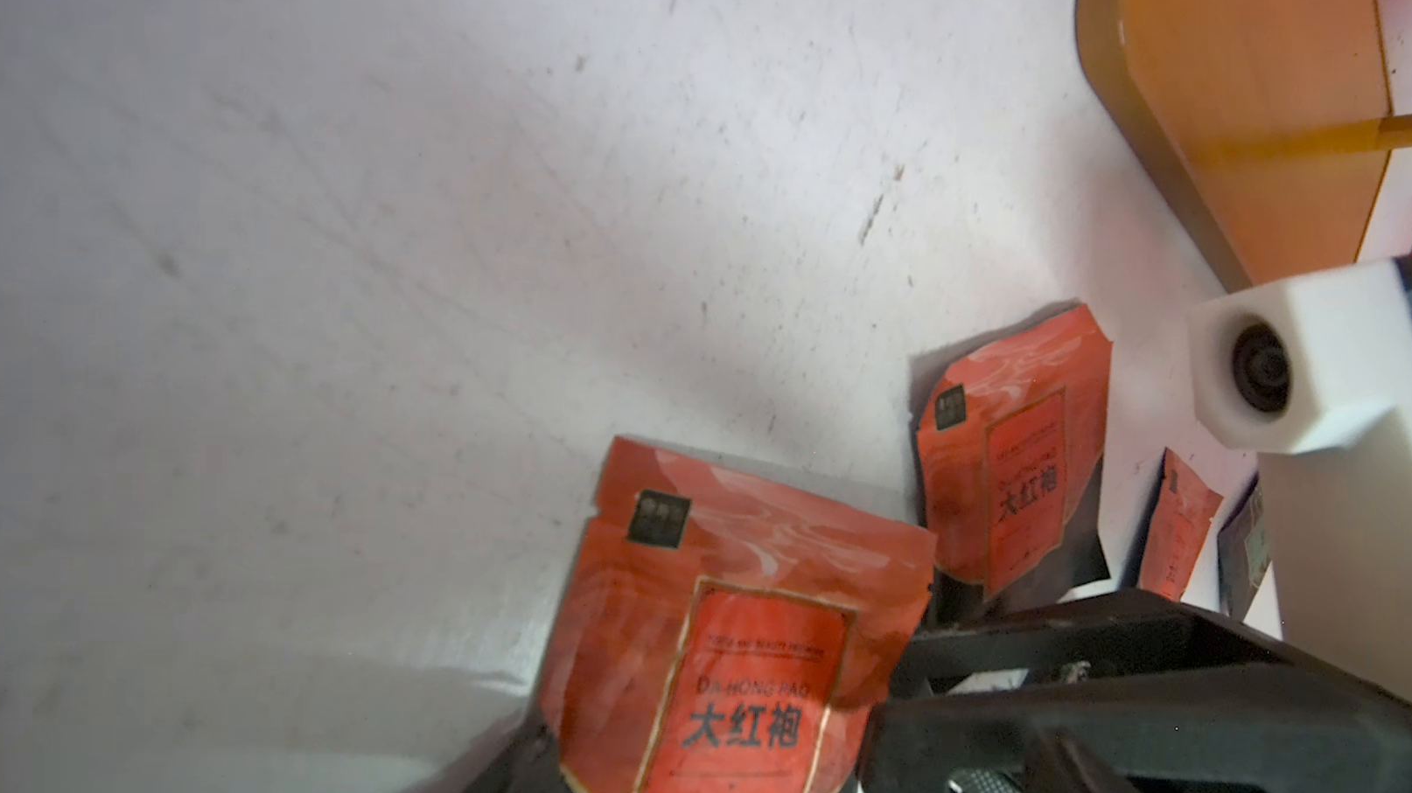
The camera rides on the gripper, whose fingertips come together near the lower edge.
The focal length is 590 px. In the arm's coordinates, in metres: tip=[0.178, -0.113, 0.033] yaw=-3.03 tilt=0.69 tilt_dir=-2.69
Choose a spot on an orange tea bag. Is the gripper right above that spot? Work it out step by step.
Orange tea bag: at (730, 685)
Spot straight below the gripper: (730, 697)
Gap right in the image ≈ 0.000 m
Gap up in the image ≈ 0.002 m
Image right, in the arm's axes = (cos(yaw), sin(yaw)) = (cos(-3.03), sin(-3.03)) = (-0.994, -0.111)
Image up, in the arm's axes = (-sin(yaw), cos(yaw)) = (0.111, -0.994)
Move = gap right × image right + gap up × image up = 0.000 × (-0.994, -0.111) + 0.002 × (0.111, -0.994) = (0.000, -0.002) m
Goal = tip + move = (0.178, -0.113) + (0.000, -0.002) = (0.178, -0.115) m
Length of the move = √(0.000² + (-0.002)²) = 0.002 m
Lined up (within 0.02 m)? 0.002 < 0.02, so yes
